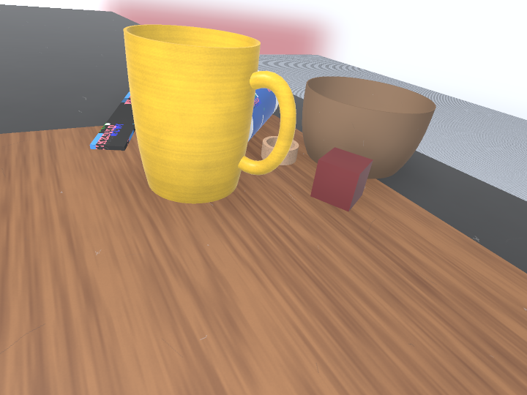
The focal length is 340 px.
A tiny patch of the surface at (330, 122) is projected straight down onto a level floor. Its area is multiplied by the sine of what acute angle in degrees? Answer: 3
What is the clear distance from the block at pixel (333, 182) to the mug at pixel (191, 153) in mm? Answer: 29
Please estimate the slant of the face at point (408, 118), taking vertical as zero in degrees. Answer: 1
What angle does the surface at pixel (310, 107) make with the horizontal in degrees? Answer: 88
